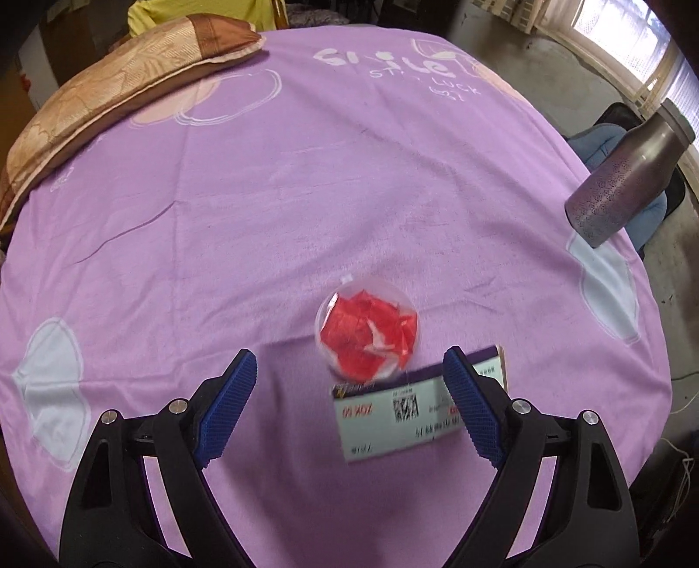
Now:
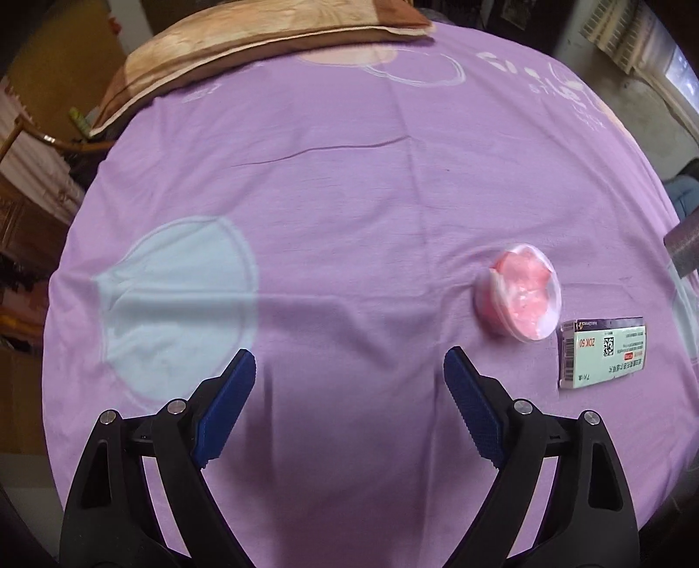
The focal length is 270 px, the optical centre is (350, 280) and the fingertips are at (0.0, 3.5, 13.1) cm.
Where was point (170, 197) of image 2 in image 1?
[40, 299]
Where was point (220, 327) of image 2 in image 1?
[74, 407]
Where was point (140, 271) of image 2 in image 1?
[31, 368]
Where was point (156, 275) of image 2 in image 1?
[39, 370]
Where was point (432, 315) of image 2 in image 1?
[175, 390]
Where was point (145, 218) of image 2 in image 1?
[30, 320]
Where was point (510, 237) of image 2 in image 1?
[264, 289]
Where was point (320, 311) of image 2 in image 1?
[110, 393]
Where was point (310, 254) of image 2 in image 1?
[106, 344]
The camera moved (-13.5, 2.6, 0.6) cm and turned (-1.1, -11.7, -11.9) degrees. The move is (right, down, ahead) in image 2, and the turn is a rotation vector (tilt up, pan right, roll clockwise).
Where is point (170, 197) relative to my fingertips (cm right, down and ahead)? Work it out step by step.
Same point in image 1: (40, 299)
Lens distortion: too large to triangulate
Estimated depth ≈ 19.0 cm
Right of the camera ≈ -15.8 cm
Down from the camera ≈ -7.3 cm
From the fingertips = (right, down, depth) - fingertips = (-15.8, -7.3, 19.0) - (0.0, 3.5, 13.1) = (-15.8, -10.8, 5.9) cm
If I closed now, would that point be between the fingertips? no
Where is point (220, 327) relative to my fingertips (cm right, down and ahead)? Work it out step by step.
Same point in image 1: (74, 407)
Lens distortion: too large to triangulate
Estimated depth ≈ 15.0 cm
Right of the camera ≈ -7.9 cm
Down from the camera ≈ 2.8 cm
From the fingertips = (right, down, depth) - fingertips = (-7.9, 2.8, 15.0) - (0.0, 3.5, 13.1) = (-7.9, -0.7, 1.9) cm
If I closed now, would that point be between the fingertips? no
